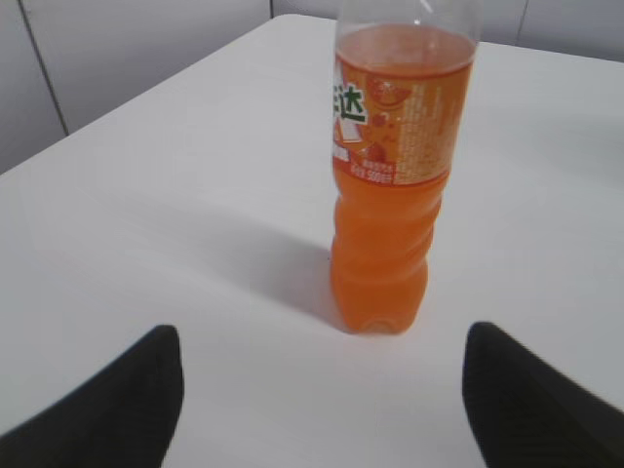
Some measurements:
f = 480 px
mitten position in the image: no mitten visible
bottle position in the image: (395, 195)
